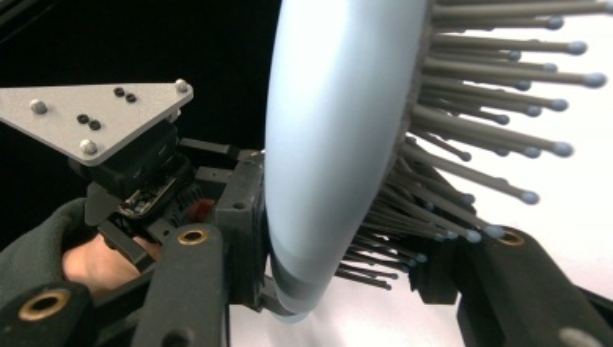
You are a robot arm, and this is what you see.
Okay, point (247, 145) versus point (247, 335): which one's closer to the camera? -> Point (247, 335)
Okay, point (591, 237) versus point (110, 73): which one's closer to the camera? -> Point (591, 237)
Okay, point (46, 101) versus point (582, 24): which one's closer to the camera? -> Point (46, 101)
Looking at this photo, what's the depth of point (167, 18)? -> 85.8 cm
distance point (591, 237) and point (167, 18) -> 94.5 cm
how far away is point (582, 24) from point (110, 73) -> 91.9 cm
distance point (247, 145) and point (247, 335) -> 89.4 cm
